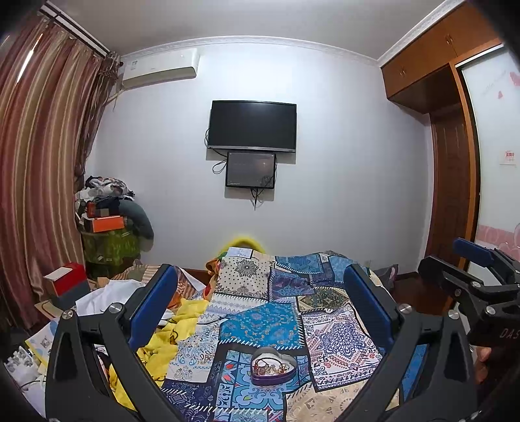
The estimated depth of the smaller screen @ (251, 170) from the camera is 63 inches.
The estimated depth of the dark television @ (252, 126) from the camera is 61 inches.
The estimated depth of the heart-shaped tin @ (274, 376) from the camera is 11 inches.
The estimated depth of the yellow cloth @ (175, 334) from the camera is 19 inches.
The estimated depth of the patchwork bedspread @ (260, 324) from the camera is 19 inches.
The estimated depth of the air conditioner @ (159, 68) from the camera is 55 inches.
